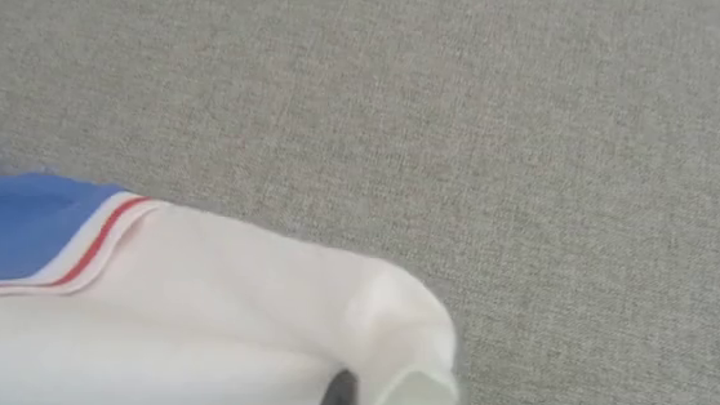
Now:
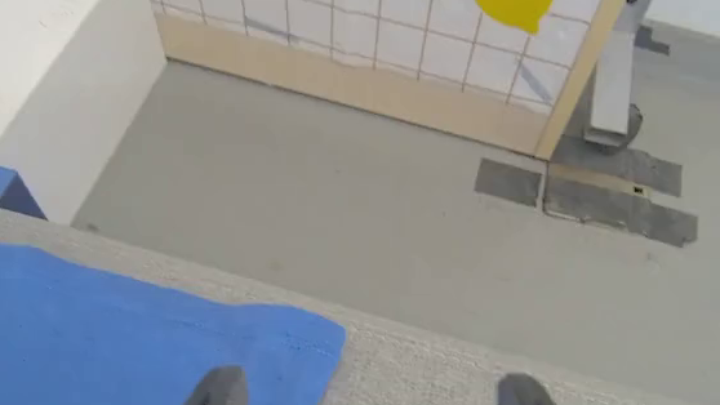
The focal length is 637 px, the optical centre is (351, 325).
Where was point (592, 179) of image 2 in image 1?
out of view
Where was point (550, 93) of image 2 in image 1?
out of view
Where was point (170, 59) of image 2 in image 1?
out of view
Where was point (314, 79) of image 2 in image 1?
out of view
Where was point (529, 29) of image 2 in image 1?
out of view
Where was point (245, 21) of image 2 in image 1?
out of view
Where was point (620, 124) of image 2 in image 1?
out of view
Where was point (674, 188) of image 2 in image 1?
out of view
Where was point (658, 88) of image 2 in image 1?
out of view
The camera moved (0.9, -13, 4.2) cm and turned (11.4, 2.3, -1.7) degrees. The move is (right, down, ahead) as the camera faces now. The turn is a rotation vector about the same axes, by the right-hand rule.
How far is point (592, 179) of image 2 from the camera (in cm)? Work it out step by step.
Same point in image 1: out of view, so can't triangulate
Estimated depth ≈ 70.8 cm
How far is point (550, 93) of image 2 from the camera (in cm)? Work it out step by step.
Same point in image 1: out of view, so can't triangulate
Estimated depth ≈ 64.4 cm
